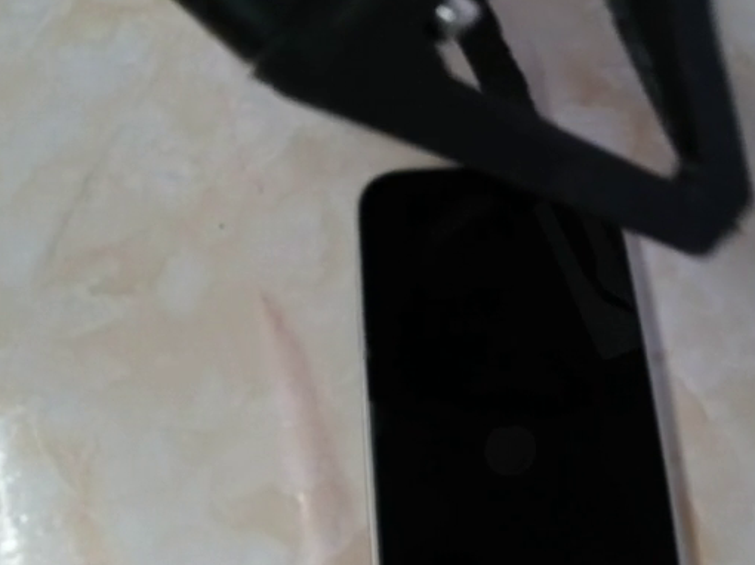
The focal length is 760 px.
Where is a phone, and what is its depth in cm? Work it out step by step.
Location: (524, 521)
Endpoints: (370, 418), (653, 400)
Size in the image = √((653 - 370)² + (418 - 400)²) = 284 px
Physical size ≈ 7.1 cm
Distance = focal length × physical size / size in the image = 760 × 7.1 / 284 = 19.0 cm
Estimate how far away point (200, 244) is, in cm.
20.3
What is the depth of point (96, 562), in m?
0.168
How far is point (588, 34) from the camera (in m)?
0.238
